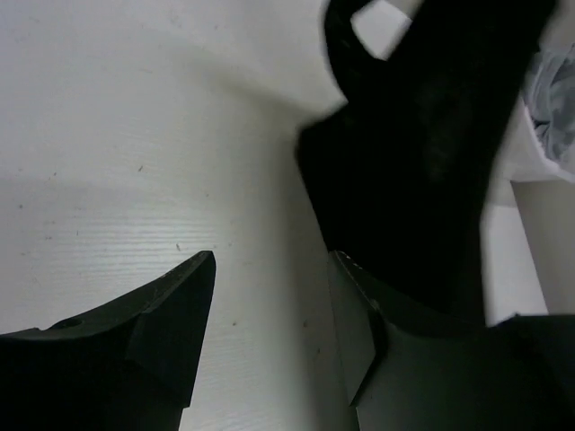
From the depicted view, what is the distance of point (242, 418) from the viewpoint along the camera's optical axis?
0.839ft

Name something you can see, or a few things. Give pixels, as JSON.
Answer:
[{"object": "black cloth", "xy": [422, 162]}]

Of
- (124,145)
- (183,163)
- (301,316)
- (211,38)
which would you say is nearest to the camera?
(124,145)

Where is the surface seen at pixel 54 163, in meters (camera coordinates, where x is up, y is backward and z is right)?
(0.037, -0.227, -0.148)

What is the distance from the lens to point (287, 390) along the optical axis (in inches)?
11.15

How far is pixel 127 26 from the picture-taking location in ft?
0.93

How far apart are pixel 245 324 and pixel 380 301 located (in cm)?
20.5

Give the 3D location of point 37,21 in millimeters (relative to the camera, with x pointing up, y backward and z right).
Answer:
(140, -244, -171)

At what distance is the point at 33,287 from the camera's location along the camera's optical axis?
20.4 centimetres

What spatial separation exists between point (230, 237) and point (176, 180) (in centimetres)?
6.3

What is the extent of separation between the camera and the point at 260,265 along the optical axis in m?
0.30

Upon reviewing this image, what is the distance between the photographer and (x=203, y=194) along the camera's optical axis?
0.935 feet

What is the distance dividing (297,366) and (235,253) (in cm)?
10.9

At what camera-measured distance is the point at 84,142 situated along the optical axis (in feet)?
0.79

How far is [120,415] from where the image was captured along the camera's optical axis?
0.07 metres

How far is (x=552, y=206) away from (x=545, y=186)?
41 mm

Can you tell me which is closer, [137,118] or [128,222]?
[128,222]

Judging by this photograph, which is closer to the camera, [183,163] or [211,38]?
[183,163]
